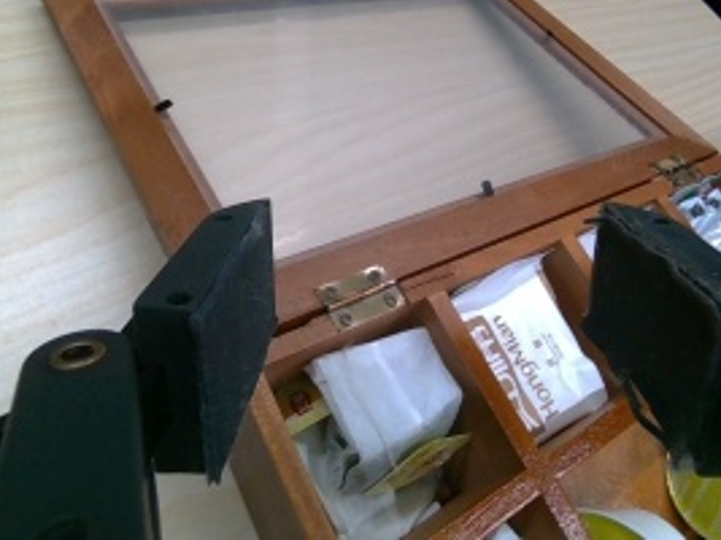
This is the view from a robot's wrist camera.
1. What's the depth of the hinge @ (363,295) in this frame?
about 17.5 cm
2. Can the hand, opened 3 cm, get around the hinge @ (363,295)? (yes/no)
yes
3. How far away from the viewer does the pane @ (368,95) sit?
about 29.6 cm
